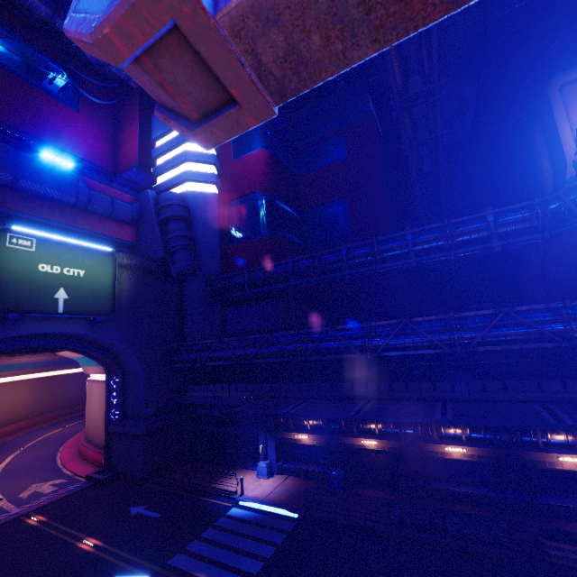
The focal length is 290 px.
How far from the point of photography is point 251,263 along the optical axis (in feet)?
101

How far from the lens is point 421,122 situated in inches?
779

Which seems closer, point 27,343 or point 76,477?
point 27,343

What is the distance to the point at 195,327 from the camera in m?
29.7

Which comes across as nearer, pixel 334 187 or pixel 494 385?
pixel 494 385

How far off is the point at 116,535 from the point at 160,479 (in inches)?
256

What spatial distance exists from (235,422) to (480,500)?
17831mm

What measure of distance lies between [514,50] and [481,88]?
251 inches

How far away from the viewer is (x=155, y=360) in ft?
87.0

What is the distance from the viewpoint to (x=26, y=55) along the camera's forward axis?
31.0m

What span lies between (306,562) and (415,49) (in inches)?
997

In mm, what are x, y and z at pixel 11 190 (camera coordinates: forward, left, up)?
(20922, 20105, 7094)

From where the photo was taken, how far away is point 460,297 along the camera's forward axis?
112ft

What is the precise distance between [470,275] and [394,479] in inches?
1076

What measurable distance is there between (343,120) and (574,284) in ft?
97.1

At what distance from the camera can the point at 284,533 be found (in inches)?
611

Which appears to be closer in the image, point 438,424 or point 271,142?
point 438,424

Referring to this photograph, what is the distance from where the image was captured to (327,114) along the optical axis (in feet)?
124

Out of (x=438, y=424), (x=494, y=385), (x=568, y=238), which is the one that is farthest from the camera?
(x=568, y=238)

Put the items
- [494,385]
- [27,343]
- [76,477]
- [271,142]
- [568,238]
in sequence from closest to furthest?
[494,385] → [27,343] → [568,238] → [76,477] → [271,142]

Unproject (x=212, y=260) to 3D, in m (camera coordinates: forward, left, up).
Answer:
(31.72, 8.38, 3.12)

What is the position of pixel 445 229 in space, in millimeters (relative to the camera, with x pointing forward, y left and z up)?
(20344, -11094, 4164)

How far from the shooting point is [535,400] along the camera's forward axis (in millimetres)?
15312
